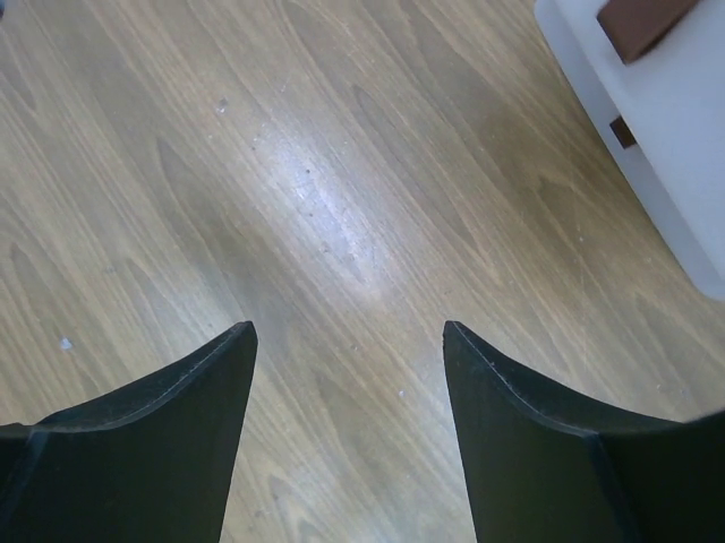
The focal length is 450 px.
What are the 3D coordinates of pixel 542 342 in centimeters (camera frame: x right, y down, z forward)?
(12.3, 4.8, 30.8)

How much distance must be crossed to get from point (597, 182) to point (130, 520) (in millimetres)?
343

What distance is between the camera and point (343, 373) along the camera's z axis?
311 millimetres

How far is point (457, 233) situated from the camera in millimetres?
322

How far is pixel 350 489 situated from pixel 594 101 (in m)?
0.323

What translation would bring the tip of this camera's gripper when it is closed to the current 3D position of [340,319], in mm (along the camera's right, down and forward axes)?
(-12, 13, 168)

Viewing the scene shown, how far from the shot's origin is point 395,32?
13.64 inches

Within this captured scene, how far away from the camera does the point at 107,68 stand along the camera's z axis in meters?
0.353

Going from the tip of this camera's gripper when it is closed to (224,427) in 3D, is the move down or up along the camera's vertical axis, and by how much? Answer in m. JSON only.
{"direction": "down", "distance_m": 0.021}

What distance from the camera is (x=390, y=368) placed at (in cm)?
31.0

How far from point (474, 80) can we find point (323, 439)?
28.7 cm

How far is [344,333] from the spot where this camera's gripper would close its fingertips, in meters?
0.168

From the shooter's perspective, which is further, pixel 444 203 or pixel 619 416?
pixel 444 203

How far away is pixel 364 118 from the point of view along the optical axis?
0.337 m

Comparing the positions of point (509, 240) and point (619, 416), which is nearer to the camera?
point (619, 416)

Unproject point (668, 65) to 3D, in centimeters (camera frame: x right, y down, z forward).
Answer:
(9.8, -6.8, 14.2)

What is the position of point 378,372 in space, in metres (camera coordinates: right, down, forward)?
(0.009, 0.069, 0.310)

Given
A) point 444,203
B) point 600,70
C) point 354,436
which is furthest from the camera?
point 444,203

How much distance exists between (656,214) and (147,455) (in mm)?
345

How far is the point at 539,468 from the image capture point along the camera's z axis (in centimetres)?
6.8

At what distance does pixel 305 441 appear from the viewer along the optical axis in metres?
0.306

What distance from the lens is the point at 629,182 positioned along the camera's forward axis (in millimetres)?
321

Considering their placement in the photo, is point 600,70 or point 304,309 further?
point 304,309

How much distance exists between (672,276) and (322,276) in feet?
0.815

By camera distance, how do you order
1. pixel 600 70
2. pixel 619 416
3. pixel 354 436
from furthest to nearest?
1. pixel 354 436
2. pixel 600 70
3. pixel 619 416

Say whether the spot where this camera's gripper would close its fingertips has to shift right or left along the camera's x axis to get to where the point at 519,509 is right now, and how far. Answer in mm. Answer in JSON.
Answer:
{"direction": "right", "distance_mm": 33}

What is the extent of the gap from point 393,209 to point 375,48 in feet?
0.432
